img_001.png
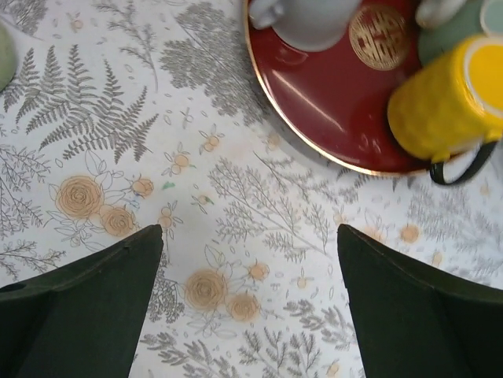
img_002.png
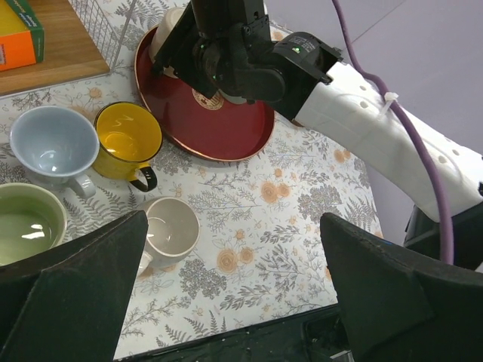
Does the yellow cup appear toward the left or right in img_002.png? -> left
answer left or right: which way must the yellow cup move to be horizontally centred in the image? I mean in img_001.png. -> left
